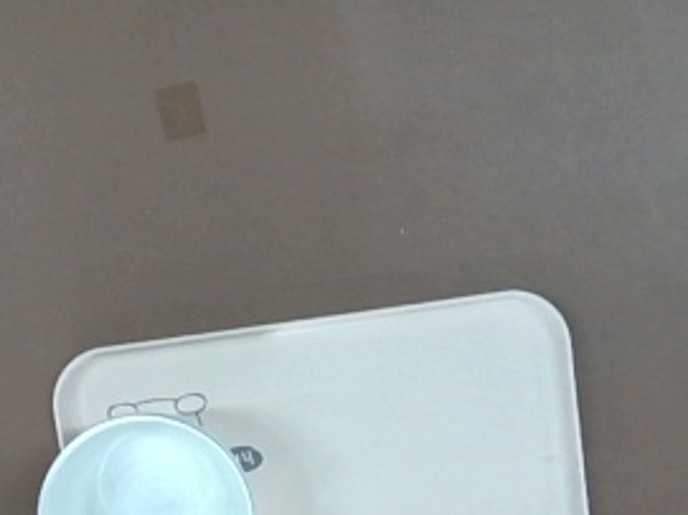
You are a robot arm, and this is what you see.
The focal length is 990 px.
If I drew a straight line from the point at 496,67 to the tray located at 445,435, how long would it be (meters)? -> approx. 0.213 m
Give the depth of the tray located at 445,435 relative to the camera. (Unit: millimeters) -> approx. 580 mm
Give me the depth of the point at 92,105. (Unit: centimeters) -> approx. 58.0 cm
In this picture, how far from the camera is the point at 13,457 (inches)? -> approx. 22.5 in
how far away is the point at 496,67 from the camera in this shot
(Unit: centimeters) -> approx. 58.8 cm
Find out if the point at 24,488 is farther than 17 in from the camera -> yes
